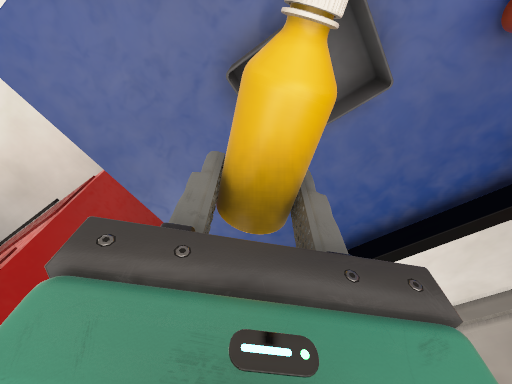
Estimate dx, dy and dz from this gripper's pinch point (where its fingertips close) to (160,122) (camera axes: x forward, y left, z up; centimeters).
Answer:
(20.6, 14.2, 9.0)

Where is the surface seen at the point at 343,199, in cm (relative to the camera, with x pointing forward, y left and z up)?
(44.4, -15.5, -1.3)

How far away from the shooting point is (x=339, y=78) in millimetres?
331

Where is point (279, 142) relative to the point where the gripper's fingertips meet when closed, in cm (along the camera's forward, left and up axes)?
(-5.7, -0.9, 0.8)

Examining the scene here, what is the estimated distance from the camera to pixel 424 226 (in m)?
0.429

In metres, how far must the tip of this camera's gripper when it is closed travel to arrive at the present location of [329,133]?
0.250

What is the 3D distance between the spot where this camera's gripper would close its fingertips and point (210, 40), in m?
0.236

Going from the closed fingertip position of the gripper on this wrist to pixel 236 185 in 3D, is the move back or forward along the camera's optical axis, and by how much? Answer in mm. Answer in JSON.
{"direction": "back", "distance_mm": 40}

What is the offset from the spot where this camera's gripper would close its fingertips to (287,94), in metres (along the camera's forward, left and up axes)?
(-0.068, -0.011, 0.025)

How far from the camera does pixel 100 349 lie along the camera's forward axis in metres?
0.047

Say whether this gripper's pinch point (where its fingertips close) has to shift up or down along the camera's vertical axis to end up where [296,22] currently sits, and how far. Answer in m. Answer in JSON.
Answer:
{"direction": "up", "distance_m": 0.052}

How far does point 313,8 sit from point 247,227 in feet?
0.323

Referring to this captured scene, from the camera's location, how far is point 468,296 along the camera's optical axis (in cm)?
207.9

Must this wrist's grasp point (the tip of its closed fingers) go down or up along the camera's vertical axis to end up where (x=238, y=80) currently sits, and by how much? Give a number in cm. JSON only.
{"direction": "up", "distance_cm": 13.5}

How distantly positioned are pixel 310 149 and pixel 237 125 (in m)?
0.035

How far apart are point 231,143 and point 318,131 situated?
0.041 meters

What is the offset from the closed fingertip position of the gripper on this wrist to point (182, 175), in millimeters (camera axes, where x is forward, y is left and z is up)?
(256, 124, 15)

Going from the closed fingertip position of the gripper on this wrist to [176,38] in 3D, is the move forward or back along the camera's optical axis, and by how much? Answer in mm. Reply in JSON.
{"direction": "forward", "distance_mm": 146}

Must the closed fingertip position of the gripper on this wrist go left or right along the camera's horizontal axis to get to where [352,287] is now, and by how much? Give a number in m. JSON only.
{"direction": "right", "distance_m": 0.027}

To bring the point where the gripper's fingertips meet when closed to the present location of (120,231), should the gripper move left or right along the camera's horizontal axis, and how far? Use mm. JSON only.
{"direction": "left", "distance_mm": 40}
